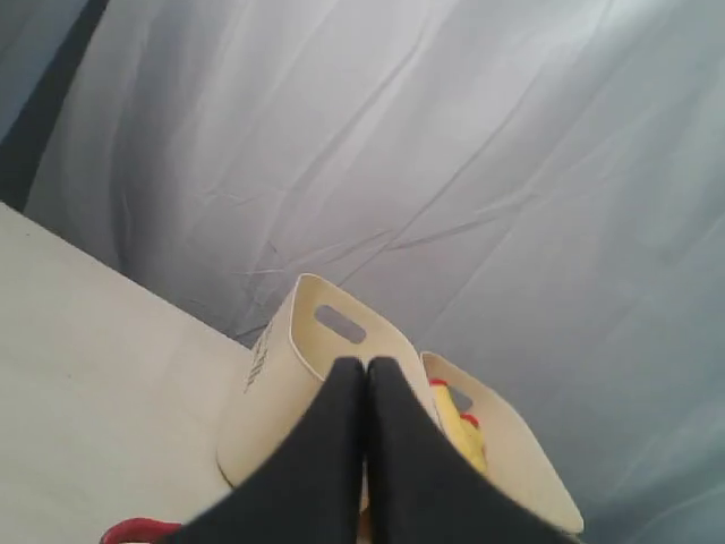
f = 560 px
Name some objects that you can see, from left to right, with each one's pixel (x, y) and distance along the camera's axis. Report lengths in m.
- beige plastic bin: [317, 323], 0.721 m
- yellow object: [470, 425], 0.743 m
- beige plastic bin: [517, 464], 0.692 m

